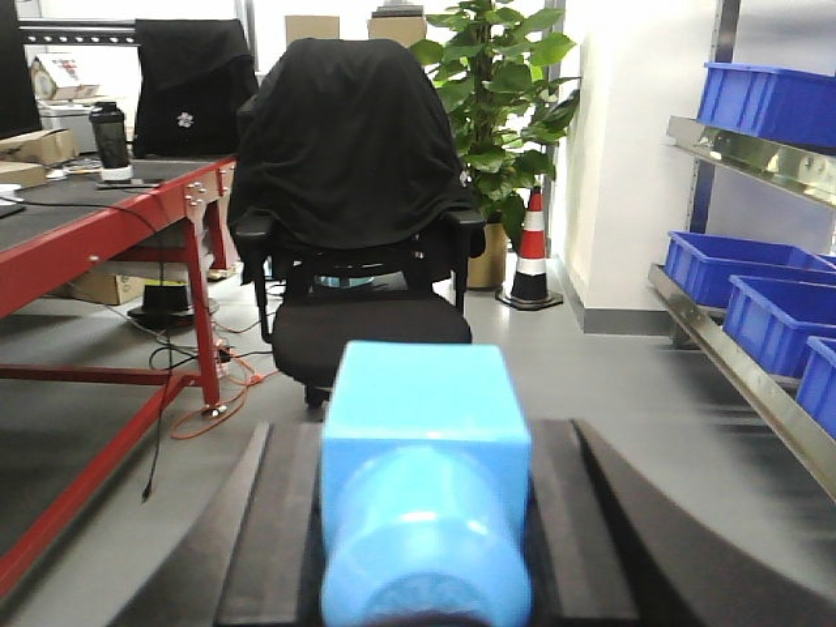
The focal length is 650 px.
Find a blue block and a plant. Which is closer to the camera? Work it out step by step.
Blue block: pixel (425, 457), depth: about 8.4 cm
Plant: pixel (495, 77), depth: about 263.3 cm
Comparison: 8.4 < 263.3
Closer to the camera: blue block
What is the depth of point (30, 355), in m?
2.49
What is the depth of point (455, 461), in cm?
8.5
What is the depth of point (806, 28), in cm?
213.3
